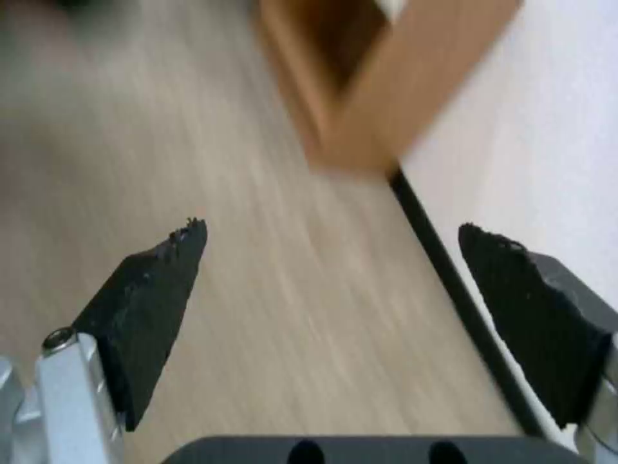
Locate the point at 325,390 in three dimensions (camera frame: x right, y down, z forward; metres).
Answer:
(0.022, 0.166, 0.442)

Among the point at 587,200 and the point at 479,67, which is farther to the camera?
the point at 479,67

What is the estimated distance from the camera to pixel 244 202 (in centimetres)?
52.0

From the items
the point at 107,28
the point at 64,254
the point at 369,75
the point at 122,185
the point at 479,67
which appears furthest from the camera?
the point at 479,67

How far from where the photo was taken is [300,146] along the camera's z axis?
0.71 m

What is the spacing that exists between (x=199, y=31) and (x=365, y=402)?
2.137ft

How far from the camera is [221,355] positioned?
37.6 cm

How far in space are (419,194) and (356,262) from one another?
326 mm

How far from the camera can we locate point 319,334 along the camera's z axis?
1.586 ft

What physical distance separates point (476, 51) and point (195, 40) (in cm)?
63.6

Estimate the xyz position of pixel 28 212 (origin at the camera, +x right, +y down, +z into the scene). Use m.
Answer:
(-0.291, -0.017, 0.323)

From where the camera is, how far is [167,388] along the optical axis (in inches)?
12.77

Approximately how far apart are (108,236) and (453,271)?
0.74 meters

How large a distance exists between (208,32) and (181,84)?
0.655 ft

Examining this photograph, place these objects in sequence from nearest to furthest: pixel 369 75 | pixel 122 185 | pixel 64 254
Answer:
pixel 64 254 < pixel 122 185 < pixel 369 75

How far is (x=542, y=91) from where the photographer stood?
0.67m

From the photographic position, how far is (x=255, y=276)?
1.520 ft

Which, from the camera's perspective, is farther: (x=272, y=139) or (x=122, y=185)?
(x=272, y=139)

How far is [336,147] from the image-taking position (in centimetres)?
71.9

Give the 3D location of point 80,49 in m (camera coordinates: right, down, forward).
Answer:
(-0.339, -0.203, 0.459)

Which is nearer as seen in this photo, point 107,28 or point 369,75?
point 107,28

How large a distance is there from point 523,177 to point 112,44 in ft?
2.72

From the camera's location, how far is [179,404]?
12.75 inches
